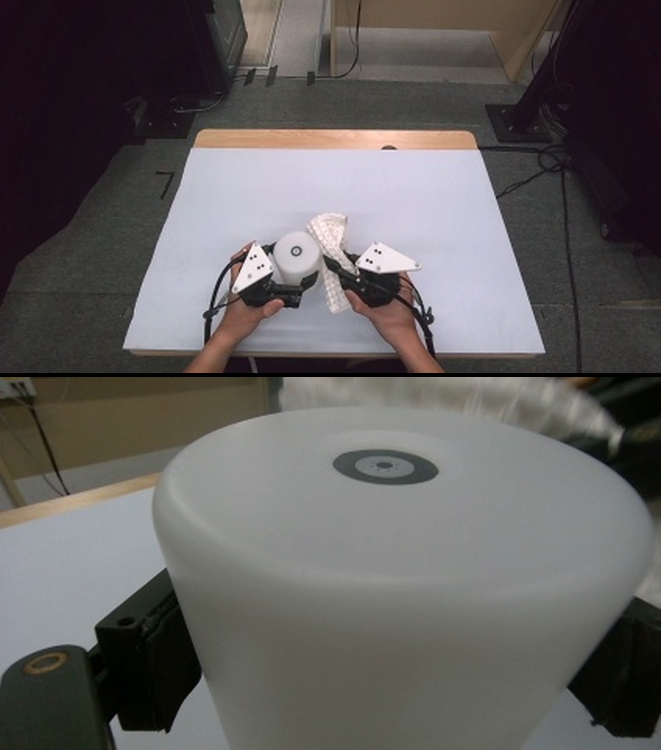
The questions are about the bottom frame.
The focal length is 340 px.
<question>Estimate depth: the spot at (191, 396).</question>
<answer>The spot at (191, 396) sits 1512 mm from the camera.</answer>
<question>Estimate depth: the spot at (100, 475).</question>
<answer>The spot at (100, 475) sits 1395 mm from the camera.</answer>
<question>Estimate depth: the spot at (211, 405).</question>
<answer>The spot at (211, 405) sits 1589 mm from the camera.</answer>
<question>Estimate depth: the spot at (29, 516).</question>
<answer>The spot at (29, 516) sits 349 mm from the camera.</answer>
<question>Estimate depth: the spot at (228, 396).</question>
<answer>The spot at (228, 396) sits 1626 mm from the camera.</answer>
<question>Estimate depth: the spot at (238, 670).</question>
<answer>The spot at (238, 670) sits 64 mm from the camera.</answer>
